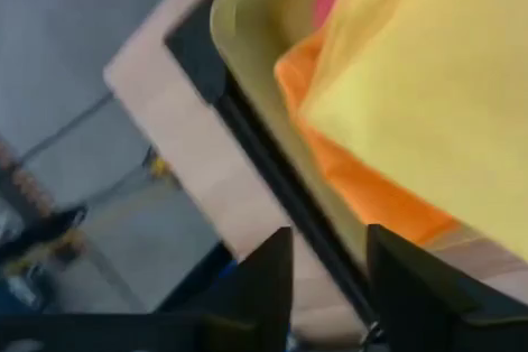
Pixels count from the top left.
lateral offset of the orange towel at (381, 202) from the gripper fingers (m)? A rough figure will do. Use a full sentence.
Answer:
Taken left-right from the claw, the orange towel at (381, 202) is located 0.04 m to the right.
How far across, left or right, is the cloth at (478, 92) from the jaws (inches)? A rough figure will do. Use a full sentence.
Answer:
In the left-right direction, the cloth at (478, 92) is displaced from the claw by 2 in to the right.
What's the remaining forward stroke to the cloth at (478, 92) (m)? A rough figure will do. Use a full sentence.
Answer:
The cloth at (478, 92) lies ahead of the gripper tips, along the gripper axis, by 0.04 m.
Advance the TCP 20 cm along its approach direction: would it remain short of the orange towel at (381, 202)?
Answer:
No.
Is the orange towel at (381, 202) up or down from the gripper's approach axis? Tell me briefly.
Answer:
You'd move down.
